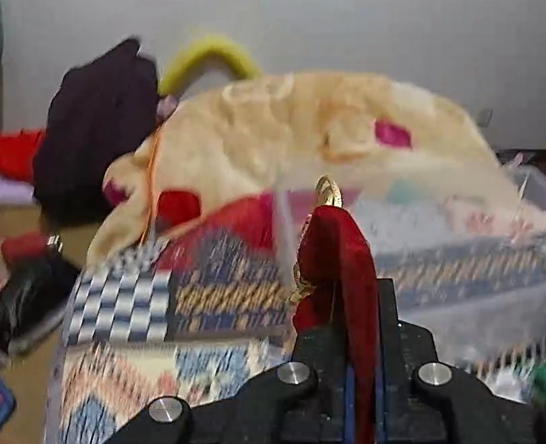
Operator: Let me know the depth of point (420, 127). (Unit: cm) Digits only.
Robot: 83.5
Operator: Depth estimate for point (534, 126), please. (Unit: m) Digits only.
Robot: 1.872
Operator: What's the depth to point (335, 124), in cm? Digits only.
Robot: 80.4
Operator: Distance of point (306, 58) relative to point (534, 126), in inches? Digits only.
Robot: 52.5
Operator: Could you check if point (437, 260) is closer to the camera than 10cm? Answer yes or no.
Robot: no
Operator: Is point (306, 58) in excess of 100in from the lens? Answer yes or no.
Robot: no
